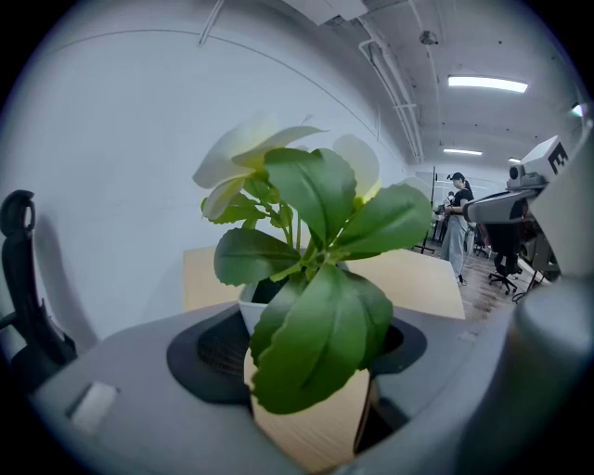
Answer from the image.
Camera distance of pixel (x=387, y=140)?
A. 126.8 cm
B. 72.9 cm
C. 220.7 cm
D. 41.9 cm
C
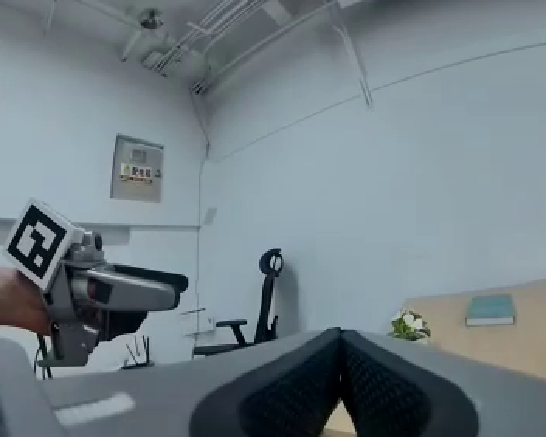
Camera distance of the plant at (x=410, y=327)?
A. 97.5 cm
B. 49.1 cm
B
